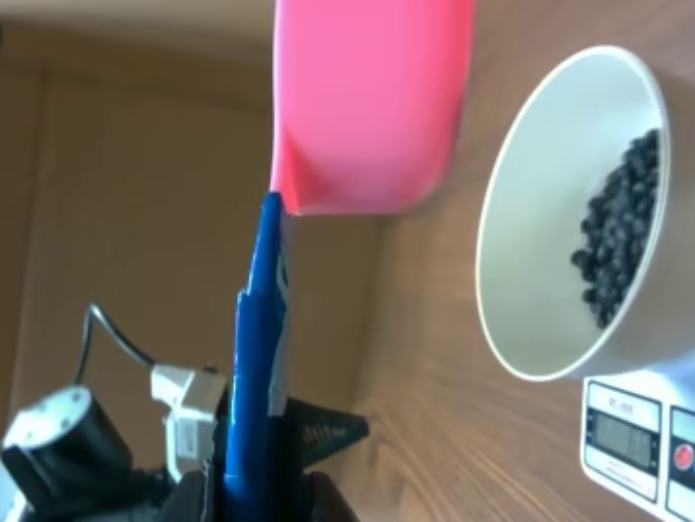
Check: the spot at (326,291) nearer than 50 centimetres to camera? nope
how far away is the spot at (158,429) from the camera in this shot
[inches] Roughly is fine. roughly 42 inches
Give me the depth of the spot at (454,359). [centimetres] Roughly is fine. roughly 70 centimetres
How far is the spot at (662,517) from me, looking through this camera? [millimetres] roughly 351 millimetres
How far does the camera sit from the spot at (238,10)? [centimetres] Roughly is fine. roughly 91 centimetres
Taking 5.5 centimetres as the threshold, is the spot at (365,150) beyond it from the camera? yep
